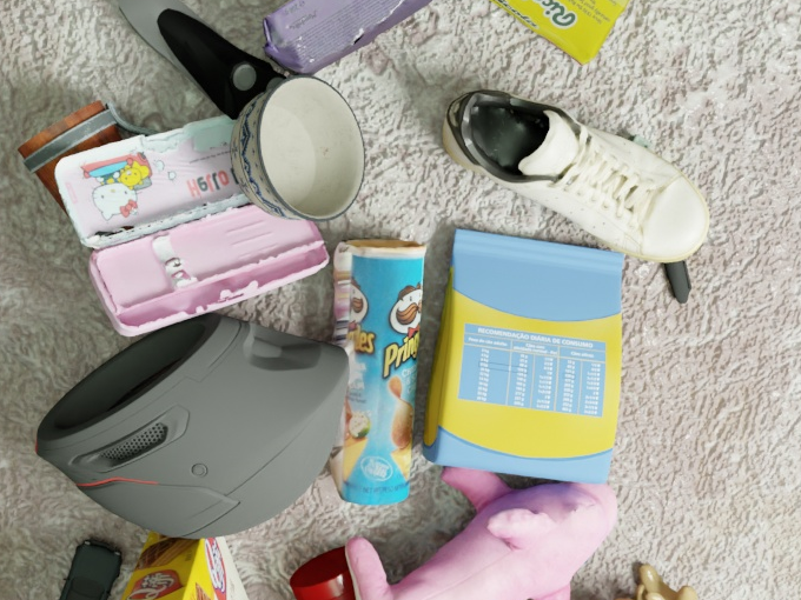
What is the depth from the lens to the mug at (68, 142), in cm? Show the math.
Edge pixels: (39, 182), (117, 110)
Physical size parallel to the image plane ≈ 8.9 cm
Size in the image = sqrt((117 - 39)^2 + (182 - 110)^2) = 106 px
Focal length ≈ 1080 px
Distance from the camera = focal length * physical size / size in the image = 1080 * 8.9 / 106 = 90.7 cm
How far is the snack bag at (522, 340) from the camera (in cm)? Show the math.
Edge pixels: (522, 237), (522, 476)
Physical size parallel to the image plane ≈ 21.0 cm
Size in the image = 476 - 237 = 239 px
Distance from the camera = focal length * physical size / size in the image = 1080 * 21.0 / 239 = 94.9 cm
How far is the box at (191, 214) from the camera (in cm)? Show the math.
Edge pixels: (101, 298), (317, 227)
Physical size parallel to the image plane ≈ 18.7 cm
Size in the image = sqrt((317 - 101)^2 + (298 - 227)^2) = 227 px
Distance from the camera = focal length * physical size / size in the image = 1080 * 18.7 / 227 = 89.0 cm
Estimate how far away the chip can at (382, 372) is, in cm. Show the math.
Edge pixels: (379, 239), (376, 506)
Physical size parallel to the image plane ≈ 23.4 cm
Size in the image = sqrt((379 - 376)^2 + (506 - 239)^2) = 267 px
Distance from the camera = focal length * physical size / size in the image = 1080 * 23.4 / 267 = 94.7 cm
